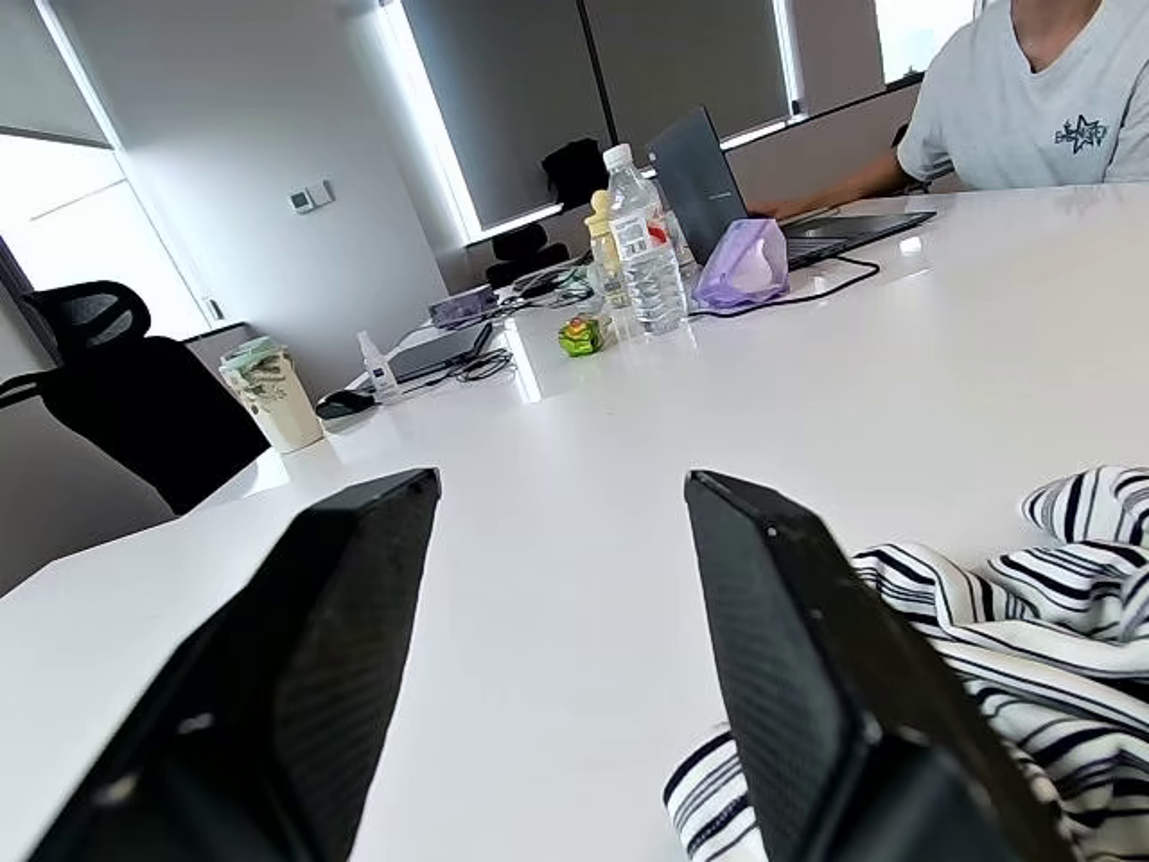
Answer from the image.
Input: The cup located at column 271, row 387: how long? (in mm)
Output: 157 millimeters
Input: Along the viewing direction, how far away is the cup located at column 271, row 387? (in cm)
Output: 73.2 centimeters
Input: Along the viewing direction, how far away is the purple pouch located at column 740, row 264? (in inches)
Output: 26.7 inches
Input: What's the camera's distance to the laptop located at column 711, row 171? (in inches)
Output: 31.5 inches
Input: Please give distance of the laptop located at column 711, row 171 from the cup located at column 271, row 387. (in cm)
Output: 69.3 centimeters
